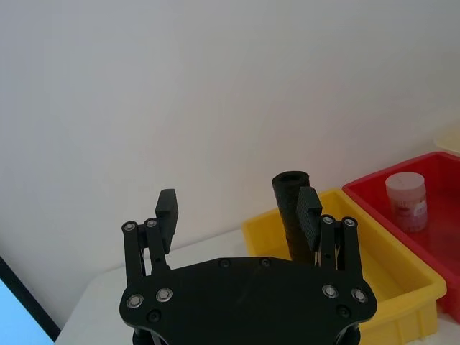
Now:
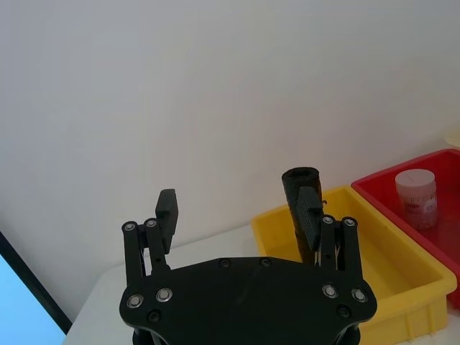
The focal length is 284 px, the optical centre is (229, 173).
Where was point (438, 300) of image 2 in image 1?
[428, 304]
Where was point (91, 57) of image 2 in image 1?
[79, 59]
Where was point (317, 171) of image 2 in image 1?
[307, 175]
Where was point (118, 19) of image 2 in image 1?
[106, 20]
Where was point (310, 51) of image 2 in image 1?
[301, 54]
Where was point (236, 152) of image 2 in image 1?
[228, 156]
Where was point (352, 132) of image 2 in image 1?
[343, 135]
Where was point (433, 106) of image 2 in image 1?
[422, 109]
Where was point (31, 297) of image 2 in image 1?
[18, 304]
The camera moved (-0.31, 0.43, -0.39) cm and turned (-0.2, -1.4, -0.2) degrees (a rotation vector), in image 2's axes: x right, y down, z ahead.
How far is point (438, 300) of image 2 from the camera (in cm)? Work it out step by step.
Match in image 1: (428, 304)
Lens distortion: small
Without the rotation = (428, 304) rotated by (0.2, 1.4, 0.2) degrees = (438, 306)
Disparity in y = 306 − 300 = 6 px, too small to triangulate
Depth by eye ≈ 27.0 cm
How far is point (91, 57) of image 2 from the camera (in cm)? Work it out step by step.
Match in image 1: (79, 59)
Lens distortion: small
Without the rotation = (79, 59) rotated by (0.2, 1.4, 0.2) degrees = (88, 59)
Disparity in x = 88 − 91 = -3 px, too small to triangulate
Depth by eye ≈ 45.2 cm
